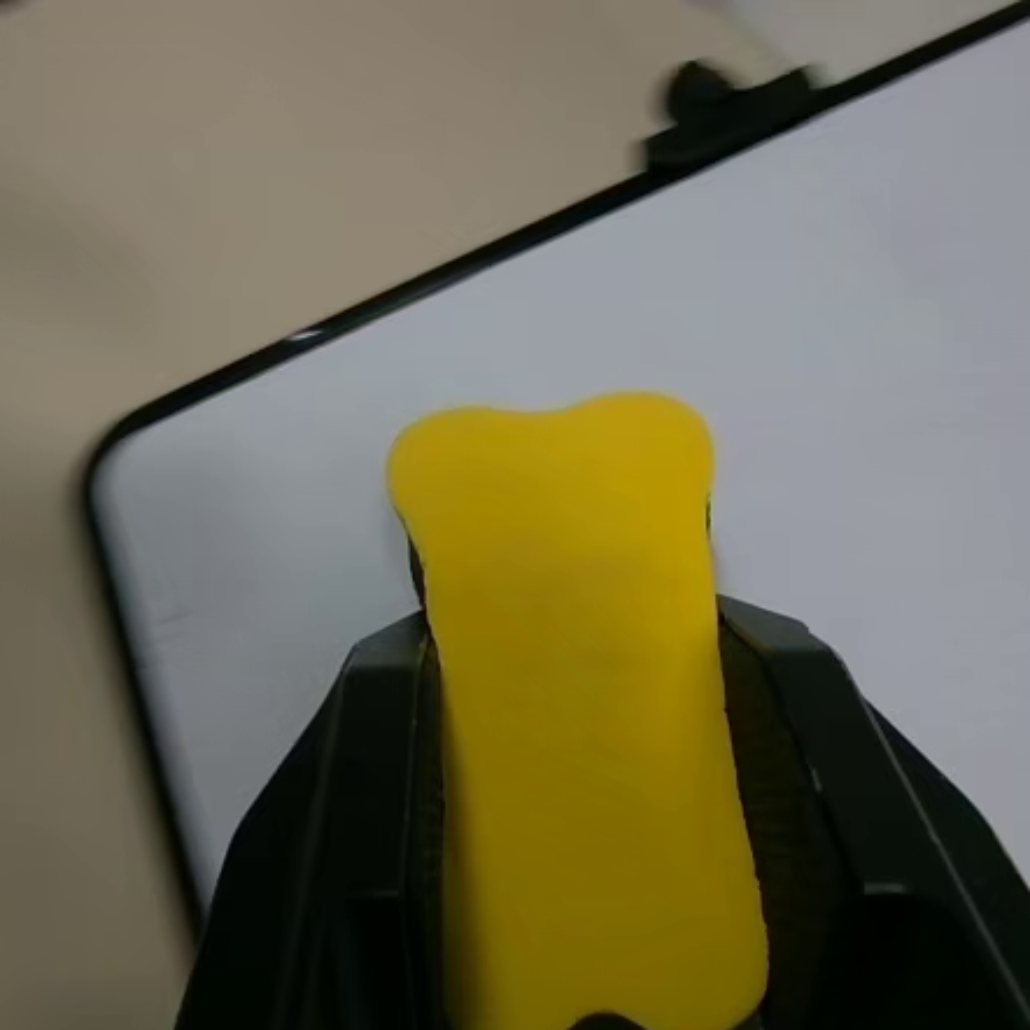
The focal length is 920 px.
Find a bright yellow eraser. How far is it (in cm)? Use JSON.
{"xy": [602, 896], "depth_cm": 8.0}
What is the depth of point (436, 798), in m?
0.080
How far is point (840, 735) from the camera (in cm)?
7.1
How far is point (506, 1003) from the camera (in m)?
0.078
